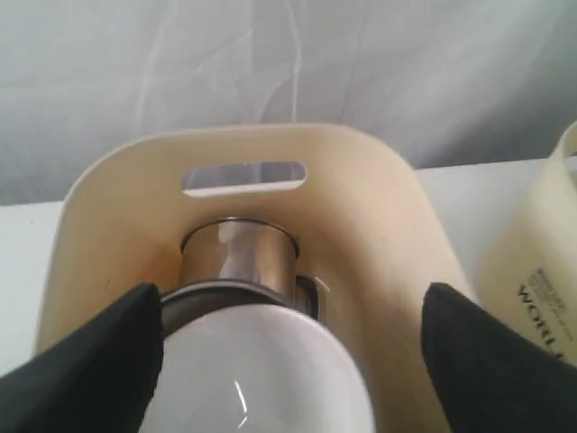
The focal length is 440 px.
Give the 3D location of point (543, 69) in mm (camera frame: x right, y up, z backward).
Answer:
(246, 123, -431)

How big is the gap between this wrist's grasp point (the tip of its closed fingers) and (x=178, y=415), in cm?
10.5

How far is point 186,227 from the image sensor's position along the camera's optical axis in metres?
0.30

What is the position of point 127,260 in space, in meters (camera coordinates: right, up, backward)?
(-0.094, -0.038, -0.264)

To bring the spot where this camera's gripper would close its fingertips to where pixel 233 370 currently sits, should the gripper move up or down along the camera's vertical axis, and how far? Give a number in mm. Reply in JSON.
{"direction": "down", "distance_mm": 47}

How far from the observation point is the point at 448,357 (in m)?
0.10

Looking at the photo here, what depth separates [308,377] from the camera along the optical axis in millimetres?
194

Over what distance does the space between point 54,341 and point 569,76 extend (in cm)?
48.9

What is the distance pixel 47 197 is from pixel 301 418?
1.291ft

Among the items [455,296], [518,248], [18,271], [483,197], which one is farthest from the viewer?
[483,197]

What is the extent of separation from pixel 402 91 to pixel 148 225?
11.07 inches

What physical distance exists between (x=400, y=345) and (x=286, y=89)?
248mm

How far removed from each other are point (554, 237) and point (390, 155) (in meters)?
0.11

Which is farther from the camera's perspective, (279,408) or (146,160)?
(146,160)

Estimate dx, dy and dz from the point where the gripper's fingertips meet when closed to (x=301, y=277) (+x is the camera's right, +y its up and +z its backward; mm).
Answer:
(10, -34, -242)

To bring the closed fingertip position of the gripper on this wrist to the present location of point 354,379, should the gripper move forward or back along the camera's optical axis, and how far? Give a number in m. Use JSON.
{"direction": "forward", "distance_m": 0.066}

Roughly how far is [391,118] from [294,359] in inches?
12.72

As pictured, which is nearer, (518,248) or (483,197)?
(518,248)

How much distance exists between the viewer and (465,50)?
40.4 centimetres

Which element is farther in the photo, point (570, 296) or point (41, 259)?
point (41, 259)

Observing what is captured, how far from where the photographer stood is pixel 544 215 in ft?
0.87

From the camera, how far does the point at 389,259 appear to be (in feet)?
0.88

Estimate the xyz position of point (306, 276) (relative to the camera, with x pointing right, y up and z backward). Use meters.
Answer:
(0.016, -0.065, -0.362)

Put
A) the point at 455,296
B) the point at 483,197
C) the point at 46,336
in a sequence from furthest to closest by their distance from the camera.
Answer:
the point at 483,197
the point at 46,336
the point at 455,296

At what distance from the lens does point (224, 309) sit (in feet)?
0.70

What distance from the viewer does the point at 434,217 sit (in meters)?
0.22

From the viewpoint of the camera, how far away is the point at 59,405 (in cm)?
6.9
